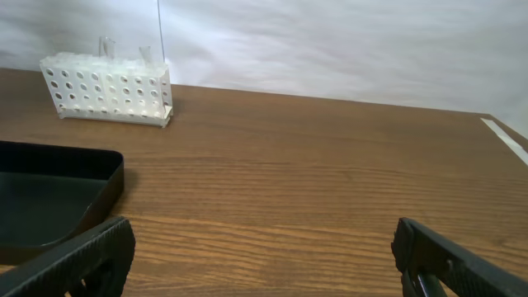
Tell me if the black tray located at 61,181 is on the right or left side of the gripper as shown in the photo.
left
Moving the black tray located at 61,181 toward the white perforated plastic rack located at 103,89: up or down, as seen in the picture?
up
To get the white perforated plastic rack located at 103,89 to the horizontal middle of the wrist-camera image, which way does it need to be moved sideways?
right
